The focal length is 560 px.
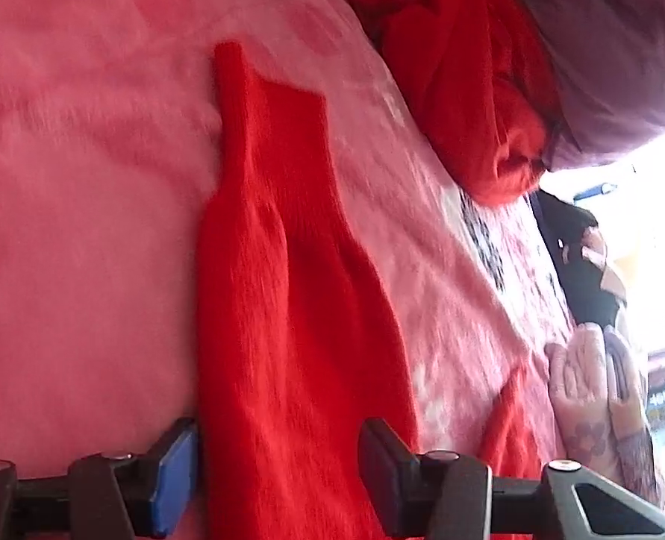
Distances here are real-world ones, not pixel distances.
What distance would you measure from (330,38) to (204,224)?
0.227 metres

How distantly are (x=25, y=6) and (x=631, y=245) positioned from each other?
373.3 cm

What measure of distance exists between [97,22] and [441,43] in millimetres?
345

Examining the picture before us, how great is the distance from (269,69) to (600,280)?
100.4 centimetres

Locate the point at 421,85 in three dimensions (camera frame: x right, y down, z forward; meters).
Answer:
(0.078, -0.158, 0.456)

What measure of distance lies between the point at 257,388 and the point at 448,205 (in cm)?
34.1

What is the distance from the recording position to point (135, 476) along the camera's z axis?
0.099 metres

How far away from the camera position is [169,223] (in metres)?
0.166

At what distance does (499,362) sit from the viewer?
431 mm

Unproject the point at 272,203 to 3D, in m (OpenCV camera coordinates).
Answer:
(-0.022, -0.024, 0.201)

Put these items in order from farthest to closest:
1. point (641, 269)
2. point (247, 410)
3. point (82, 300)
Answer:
point (641, 269)
point (247, 410)
point (82, 300)

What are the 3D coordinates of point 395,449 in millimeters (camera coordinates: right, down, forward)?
(14, 40, 119)

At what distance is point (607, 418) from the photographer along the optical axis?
0.552 metres

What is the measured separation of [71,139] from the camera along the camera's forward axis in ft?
0.458

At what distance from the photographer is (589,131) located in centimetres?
53.0

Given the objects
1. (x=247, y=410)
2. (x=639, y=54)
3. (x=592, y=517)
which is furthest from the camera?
(x=639, y=54)

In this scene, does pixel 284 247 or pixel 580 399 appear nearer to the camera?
pixel 284 247

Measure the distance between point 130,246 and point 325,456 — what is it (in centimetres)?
9.8

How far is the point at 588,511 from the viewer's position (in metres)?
0.085

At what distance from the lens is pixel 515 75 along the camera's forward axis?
0.516m

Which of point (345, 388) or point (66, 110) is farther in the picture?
point (345, 388)

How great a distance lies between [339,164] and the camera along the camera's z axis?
11.12 inches

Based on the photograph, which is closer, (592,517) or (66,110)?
(592,517)
